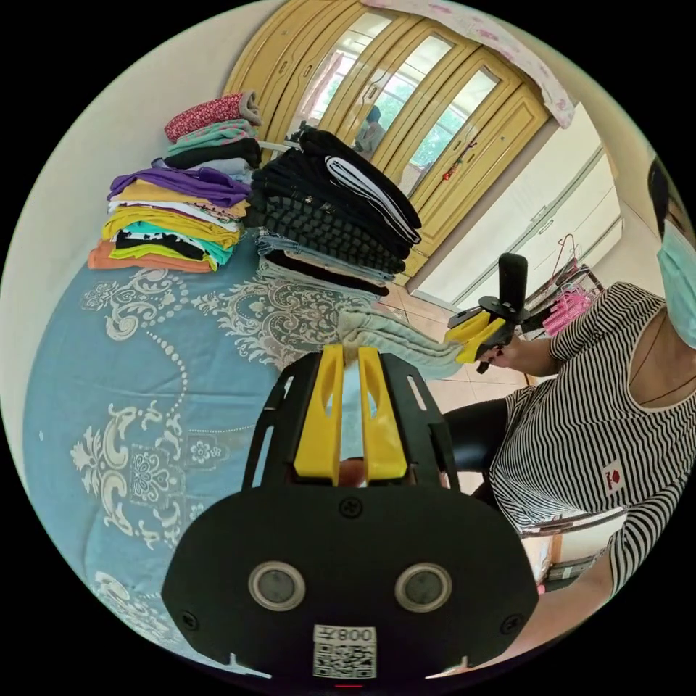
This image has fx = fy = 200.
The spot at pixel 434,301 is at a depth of 2000 mm.
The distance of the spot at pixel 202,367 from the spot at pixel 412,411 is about 394 mm.
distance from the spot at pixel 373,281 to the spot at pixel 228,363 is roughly 440 mm
